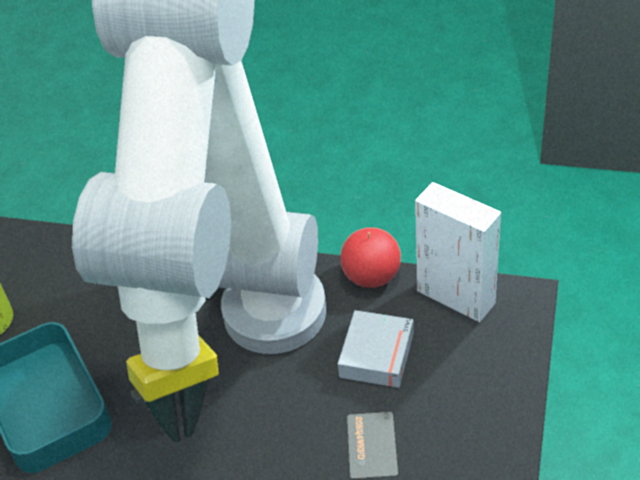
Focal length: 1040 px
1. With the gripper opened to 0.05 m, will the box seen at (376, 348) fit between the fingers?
no
